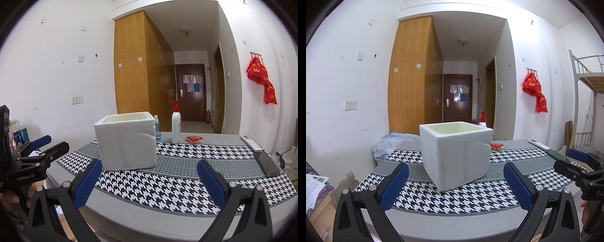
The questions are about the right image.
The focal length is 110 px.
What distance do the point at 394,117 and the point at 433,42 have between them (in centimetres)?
155.0

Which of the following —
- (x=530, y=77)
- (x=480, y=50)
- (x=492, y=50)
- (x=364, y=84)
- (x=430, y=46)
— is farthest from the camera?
(x=480, y=50)

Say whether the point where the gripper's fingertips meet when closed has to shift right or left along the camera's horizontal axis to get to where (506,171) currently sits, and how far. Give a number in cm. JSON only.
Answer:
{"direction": "right", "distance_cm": 5.1}

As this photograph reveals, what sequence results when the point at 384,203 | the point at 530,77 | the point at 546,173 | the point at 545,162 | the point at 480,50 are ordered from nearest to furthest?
the point at 384,203 → the point at 546,173 → the point at 545,162 → the point at 530,77 → the point at 480,50

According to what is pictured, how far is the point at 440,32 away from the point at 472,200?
275.9cm

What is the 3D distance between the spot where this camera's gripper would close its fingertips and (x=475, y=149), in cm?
18.4

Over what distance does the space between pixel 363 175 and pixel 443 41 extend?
305.1 centimetres

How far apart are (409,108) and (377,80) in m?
0.63

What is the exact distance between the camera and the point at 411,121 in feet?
5.09

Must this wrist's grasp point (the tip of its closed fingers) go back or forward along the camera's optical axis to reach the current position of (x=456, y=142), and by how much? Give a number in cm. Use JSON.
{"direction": "forward", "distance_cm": 13.6}

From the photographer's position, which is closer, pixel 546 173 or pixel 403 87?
pixel 546 173

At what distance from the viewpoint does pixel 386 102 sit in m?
1.43

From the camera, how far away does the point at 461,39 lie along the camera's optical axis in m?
2.08

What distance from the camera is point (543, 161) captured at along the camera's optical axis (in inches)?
15.94

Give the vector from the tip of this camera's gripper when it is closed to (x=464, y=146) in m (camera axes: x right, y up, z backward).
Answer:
(0.021, -0.007, -0.151)

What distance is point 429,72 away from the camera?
1659 mm

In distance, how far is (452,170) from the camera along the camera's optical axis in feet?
0.91

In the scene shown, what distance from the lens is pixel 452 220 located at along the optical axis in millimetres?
189

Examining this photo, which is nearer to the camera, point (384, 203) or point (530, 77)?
point (384, 203)

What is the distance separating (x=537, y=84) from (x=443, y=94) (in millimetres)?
3186

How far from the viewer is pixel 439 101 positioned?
3.17 m

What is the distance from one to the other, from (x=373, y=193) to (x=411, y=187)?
27.7 centimetres

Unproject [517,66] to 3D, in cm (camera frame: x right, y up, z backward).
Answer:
(87.4, 89.7, -129.4)

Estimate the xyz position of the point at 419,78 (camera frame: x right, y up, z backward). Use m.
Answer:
(-0.505, 0.711, -1.415)

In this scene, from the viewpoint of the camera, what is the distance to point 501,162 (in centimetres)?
45.1

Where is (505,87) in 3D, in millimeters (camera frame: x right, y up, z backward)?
(835, 710, -1733)
